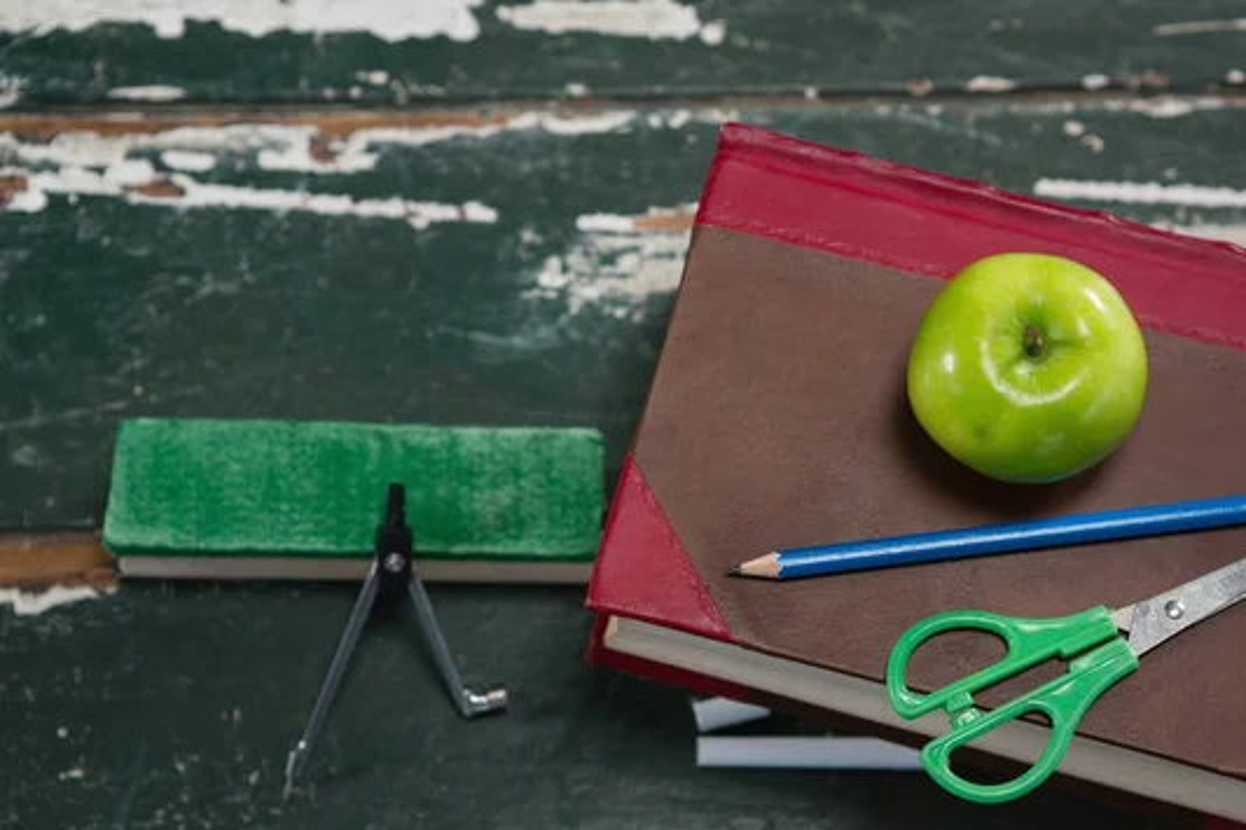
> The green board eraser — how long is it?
Roughly 15.2cm
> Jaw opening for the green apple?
Roughly 6.5cm
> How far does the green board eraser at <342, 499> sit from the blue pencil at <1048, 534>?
Roughly 21.9cm
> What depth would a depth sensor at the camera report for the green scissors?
Roughly 63.4cm
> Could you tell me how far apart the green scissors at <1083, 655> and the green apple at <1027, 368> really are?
Roughly 8.3cm
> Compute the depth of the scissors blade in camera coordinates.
Roughly 64.2cm
